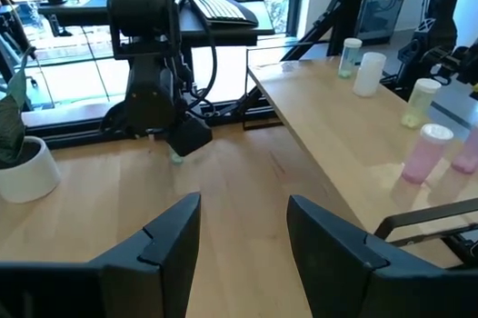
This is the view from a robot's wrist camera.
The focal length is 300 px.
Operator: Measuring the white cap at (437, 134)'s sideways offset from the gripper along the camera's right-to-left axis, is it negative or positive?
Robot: negative
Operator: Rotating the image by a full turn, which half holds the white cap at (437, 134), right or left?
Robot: right
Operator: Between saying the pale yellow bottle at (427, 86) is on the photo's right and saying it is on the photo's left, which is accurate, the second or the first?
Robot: the first
